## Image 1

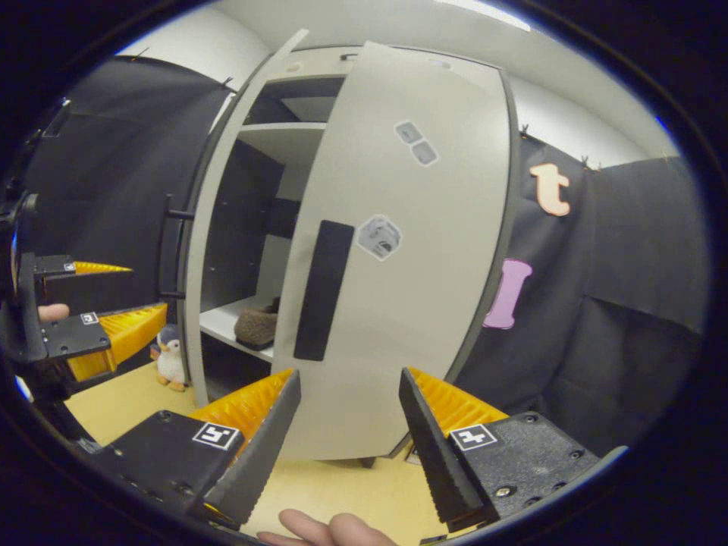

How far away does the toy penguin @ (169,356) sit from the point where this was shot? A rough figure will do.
I'd estimate 469 mm.
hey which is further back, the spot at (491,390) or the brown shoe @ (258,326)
The spot at (491,390) is the farther one.
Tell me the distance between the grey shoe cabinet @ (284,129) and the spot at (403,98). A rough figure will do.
Just about 249 mm.
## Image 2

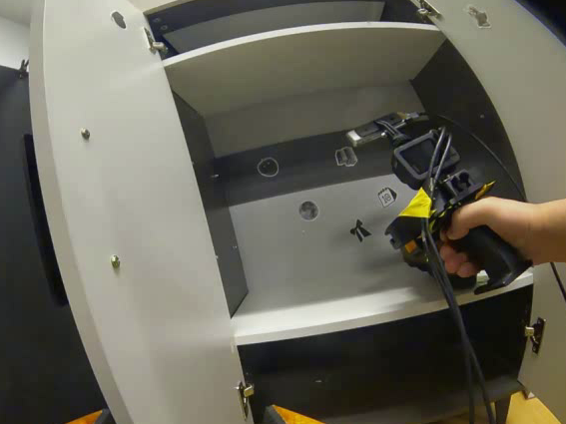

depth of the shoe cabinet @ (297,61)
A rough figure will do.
It's 492 mm away.
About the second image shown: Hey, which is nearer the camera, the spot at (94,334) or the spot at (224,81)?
I'd say the spot at (94,334).
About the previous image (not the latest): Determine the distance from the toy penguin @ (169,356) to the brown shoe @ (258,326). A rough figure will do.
Close to 388 mm.
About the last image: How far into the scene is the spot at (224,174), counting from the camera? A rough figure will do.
The spot at (224,174) sits about 681 mm away.
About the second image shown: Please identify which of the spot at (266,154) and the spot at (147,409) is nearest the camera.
The spot at (147,409).
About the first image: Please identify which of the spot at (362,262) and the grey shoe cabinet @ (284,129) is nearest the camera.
the spot at (362,262)
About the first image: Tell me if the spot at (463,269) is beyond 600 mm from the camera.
No.
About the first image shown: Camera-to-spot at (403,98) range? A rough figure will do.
About 222 mm from the camera.
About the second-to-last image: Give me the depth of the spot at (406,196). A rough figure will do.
249 mm from the camera.
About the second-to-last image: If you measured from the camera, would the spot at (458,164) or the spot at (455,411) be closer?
That's the spot at (455,411).
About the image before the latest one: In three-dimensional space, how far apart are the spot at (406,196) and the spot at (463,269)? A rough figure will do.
Somewhere around 119 mm.
